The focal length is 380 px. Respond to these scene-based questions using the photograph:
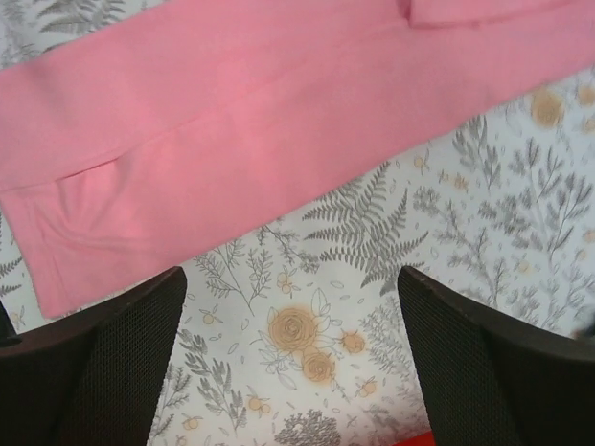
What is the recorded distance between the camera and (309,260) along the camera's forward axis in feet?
1.112

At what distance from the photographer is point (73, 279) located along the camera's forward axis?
13.28 inches

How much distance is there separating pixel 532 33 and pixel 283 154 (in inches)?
9.71

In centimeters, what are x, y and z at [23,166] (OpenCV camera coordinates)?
(-24.7, -5.1, 33.4)

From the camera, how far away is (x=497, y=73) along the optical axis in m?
0.335

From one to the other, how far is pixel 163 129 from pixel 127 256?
4.68 inches

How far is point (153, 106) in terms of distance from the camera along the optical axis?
333 mm

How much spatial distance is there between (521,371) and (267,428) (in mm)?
326

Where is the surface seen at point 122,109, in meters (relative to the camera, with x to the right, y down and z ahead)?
(-0.157, -0.101, 0.334)

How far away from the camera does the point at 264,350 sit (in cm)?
34.1

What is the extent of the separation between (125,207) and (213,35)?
6.73 inches

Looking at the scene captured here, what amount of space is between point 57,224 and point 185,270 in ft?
0.404

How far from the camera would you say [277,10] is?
33.1cm

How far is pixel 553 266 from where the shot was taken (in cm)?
34.1

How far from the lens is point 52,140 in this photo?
334 mm

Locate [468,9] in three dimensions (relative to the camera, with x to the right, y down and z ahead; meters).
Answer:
(0.148, -0.186, 0.326)

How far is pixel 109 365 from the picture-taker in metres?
0.088
